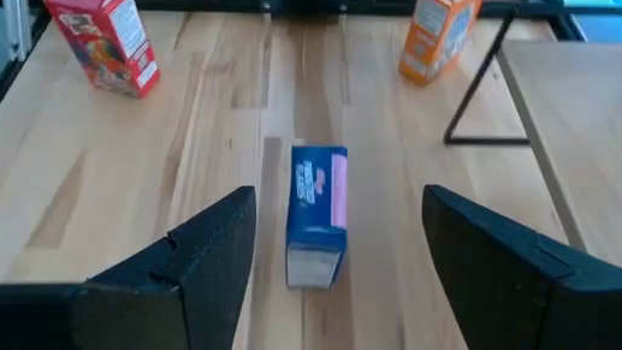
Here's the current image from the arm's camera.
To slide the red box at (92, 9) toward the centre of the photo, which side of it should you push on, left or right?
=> left
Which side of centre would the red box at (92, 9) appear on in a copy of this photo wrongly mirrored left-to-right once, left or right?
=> right
